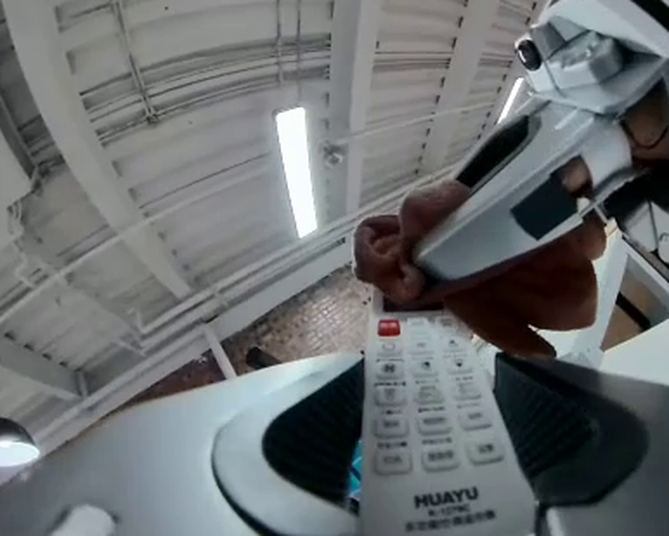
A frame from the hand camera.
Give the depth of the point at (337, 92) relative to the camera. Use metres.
1.886 metres or so.
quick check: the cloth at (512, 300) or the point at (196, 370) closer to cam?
The cloth at (512, 300) is closer to the camera.
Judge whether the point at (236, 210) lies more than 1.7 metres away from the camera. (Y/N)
Y
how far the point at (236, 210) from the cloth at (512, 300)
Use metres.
About 2.631 metres, straight-line.
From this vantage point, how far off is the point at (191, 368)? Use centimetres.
The point at (191, 368) sits about 267.4 centimetres away.
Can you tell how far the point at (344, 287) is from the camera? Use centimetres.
I'd estimate 303.7 centimetres.
